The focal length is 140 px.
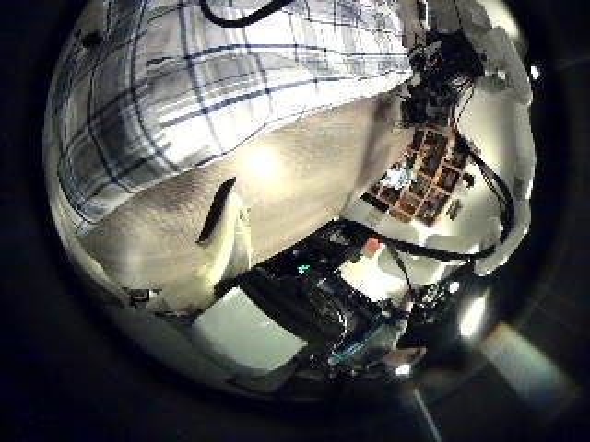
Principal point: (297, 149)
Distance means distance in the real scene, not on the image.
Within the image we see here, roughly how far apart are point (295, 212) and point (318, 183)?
0.187 feet

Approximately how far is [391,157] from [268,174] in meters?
0.501

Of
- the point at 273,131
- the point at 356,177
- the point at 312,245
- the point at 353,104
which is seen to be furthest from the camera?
the point at 312,245

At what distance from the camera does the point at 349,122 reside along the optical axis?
202 mm

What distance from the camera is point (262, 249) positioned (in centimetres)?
19.0

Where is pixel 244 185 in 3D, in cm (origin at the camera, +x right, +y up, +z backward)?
(-5.2, -3.6, -13.1)

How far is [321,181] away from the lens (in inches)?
8.38

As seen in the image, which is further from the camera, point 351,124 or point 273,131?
point 351,124

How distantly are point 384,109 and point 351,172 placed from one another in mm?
159

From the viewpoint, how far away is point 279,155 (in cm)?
14.5

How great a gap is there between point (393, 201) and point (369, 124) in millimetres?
2604

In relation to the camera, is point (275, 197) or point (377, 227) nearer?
point (275, 197)

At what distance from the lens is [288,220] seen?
0.652 ft

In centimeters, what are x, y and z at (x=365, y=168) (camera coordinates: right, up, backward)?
(16.6, -4.7, -31.5)

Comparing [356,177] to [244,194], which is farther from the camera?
[356,177]

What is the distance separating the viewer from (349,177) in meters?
0.272

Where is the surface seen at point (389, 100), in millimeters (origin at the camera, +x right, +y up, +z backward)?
(216, 114, -277)

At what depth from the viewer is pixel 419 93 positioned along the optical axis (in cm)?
23.2

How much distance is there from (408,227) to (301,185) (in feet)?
1.382

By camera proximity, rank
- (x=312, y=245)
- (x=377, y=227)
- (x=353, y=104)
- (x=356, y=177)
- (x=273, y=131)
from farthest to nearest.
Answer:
1. (x=312, y=245)
2. (x=377, y=227)
3. (x=356, y=177)
4. (x=353, y=104)
5. (x=273, y=131)

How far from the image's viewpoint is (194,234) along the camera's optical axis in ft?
0.362

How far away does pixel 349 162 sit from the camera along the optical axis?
0.248 metres

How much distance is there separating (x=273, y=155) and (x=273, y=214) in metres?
0.087
